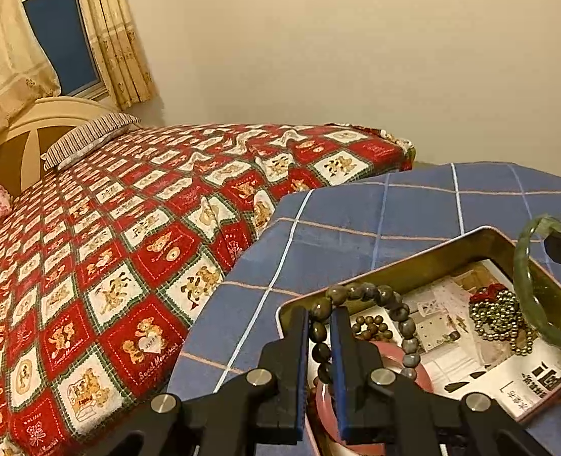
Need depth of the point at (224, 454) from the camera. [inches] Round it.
2
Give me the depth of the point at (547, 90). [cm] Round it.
79
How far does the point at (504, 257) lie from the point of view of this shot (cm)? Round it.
22
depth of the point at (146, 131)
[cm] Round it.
144
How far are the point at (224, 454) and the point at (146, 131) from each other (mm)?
1642
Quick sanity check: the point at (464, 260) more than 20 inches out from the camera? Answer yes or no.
no
